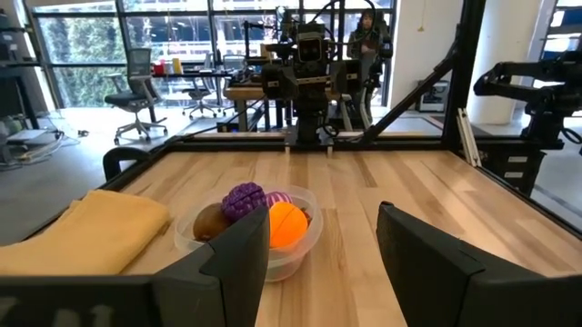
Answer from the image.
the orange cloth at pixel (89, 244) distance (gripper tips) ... 36 cm
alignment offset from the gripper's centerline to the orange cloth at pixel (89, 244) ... 26 cm left / 15 cm down
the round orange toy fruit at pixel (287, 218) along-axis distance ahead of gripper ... 18 cm
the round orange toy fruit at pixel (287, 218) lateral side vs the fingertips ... left
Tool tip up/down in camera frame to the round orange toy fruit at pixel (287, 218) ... down
